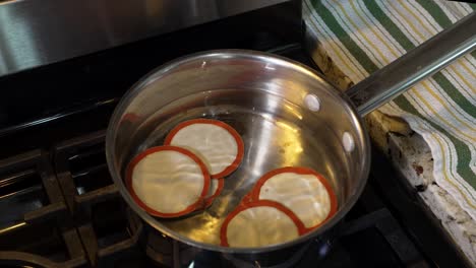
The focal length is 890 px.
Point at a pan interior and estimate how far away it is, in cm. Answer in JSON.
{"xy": [253, 118], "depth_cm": 79.4}
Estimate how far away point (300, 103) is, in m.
0.774
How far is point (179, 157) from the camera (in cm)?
74.8
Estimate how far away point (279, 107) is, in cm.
79.1
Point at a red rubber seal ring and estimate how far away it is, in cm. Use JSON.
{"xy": [301, 172], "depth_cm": 74.2}
